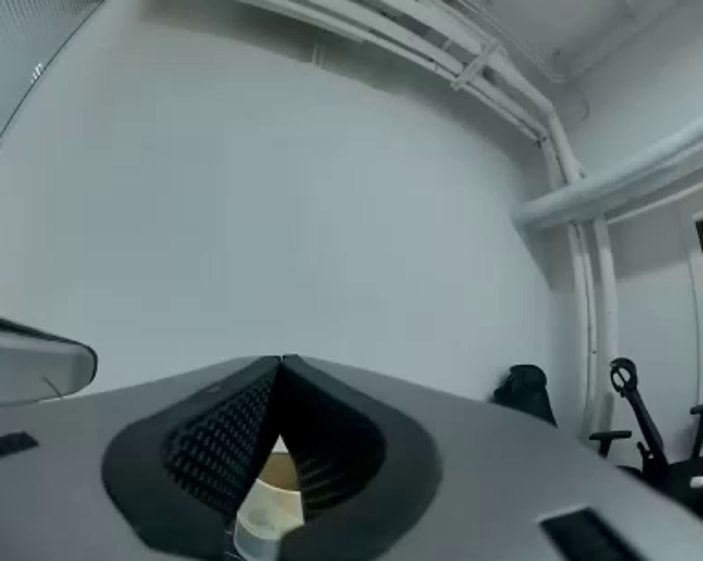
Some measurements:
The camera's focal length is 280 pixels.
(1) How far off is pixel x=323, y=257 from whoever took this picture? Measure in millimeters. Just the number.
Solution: 1183
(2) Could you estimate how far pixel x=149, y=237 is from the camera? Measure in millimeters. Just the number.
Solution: 815
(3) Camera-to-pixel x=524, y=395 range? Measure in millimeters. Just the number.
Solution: 1556
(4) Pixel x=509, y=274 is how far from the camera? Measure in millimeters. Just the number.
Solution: 1836
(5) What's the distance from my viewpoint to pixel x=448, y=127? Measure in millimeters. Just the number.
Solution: 1809
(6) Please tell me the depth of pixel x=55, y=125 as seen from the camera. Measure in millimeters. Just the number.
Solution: 541
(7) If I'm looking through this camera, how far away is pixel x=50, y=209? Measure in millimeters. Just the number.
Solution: 572
